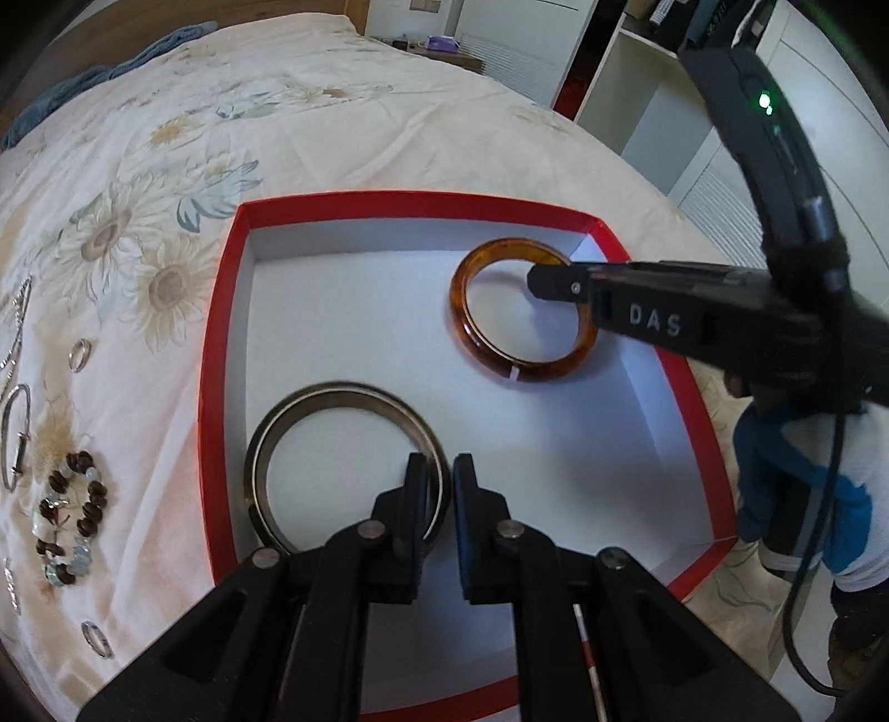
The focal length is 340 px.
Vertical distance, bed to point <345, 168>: 0.0 centimetres
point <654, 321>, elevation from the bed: 7.0 centimetres
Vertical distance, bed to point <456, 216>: 1.5 centimetres
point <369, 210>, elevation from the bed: 2.1 centimetres
